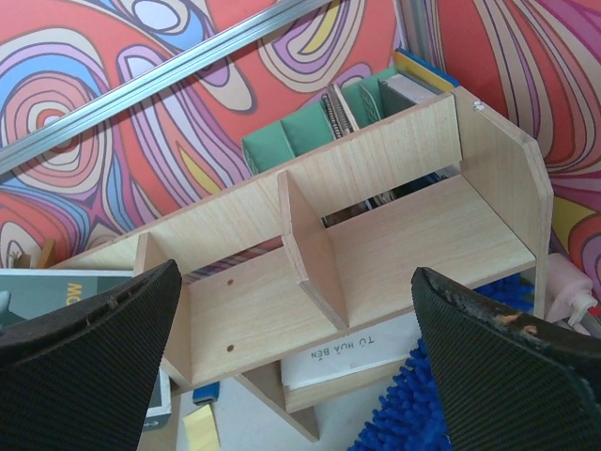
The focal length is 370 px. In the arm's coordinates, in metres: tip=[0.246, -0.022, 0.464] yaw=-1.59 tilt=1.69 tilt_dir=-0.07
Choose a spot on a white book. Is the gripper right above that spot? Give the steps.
White book: pixel (387, 342)
Going straight down, the gripper lands at: (402, 440)
Error right in the image ≈ -0.014 m
Error up in the image ≈ 0.146 m
Image right, in the arm's axes = (cos(yaw), sin(yaw)) = (cos(-1.59), sin(-1.59)) = (-0.019, -1.000)
Image up, in the arm's axes = (-sin(yaw), cos(yaw)) = (1.000, -0.019)
Move = error right × image right + error up × image up = -0.014 × (-0.019, -1.000) + 0.146 × (1.000, -0.019) = (0.146, 0.011) m
Goal = tip + move = (0.246, -0.022) + (0.146, 0.011) = (0.392, -0.011) m
Distance to move = √(0.146² + 0.011²) = 0.146 m
Lined up (within 0.02 m)? 0.146 ≥ 0.02, so no
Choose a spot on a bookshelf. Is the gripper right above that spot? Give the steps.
Bookshelf: pixel (476, 225)
Going straight down, the gripper lands at: (402, 440)
Error right in the image ≈ 0.115 m
Error up in the image ≈ 0.190 m
Image right, in the arm's axes = (cos(yaw), sin(yaw)) = (cos(-1.59), sin(-1.59)) = (-0.019, -1.000)
Image up, in the arm's axes = (-sin(yaw), cos(yaw)) = (1.000, -0.019)
Move = error right × image right + error up × image up = 0.115 × (-0.019, -1.000) + 0.190 × (1.000, -0.019) = (0.188, -0.119) m
Goal = tip + move = (0.246, -0.022) + (0.188, -0.119) = (0.434, -0.141) m
Distance to move = √(0.188² + (-0.119)²) = 0.222 m
Lined up (within 0.02 m)? 0.222 ≥ 0.02, so no
